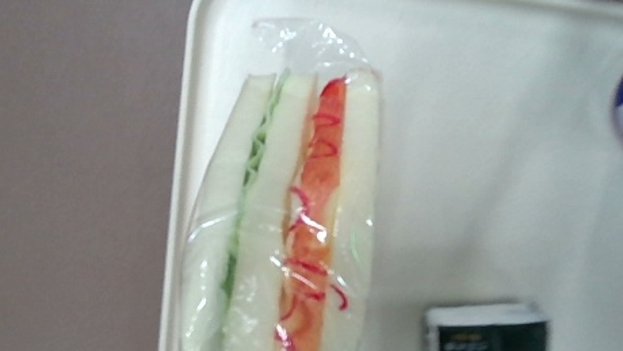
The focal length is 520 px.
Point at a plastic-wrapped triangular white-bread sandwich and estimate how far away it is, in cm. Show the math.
Location: (275, 264)
Endpoints: (181, 292), (365, 303)
Apparent size = √((365 − 181)² + (303 − 292)²) = 184 px
Real size ≈ 4.7 cm
Distance from the camera = focal length × real size / apparent size = 520 × 4.7 / 184 = 13.3 cm
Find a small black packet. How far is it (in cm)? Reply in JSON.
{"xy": [486, 348], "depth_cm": 24.1}
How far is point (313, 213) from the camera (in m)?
0.14
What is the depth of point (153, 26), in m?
0.23
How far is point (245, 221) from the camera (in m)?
0.14
